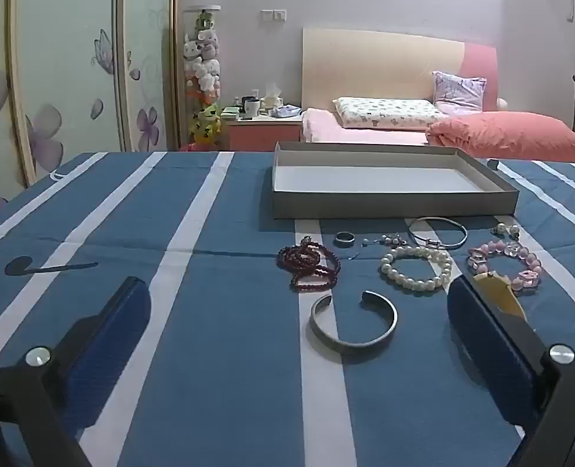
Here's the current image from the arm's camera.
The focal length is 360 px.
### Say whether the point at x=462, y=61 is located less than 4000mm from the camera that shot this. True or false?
True.

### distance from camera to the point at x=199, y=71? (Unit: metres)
Around 2.059m.

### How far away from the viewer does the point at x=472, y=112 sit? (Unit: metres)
Around 2.082m.

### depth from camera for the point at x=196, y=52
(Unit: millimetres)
Around 2004mm.

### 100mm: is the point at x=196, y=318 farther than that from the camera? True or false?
True.

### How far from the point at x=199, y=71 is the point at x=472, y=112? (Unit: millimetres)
Around 1831mm.

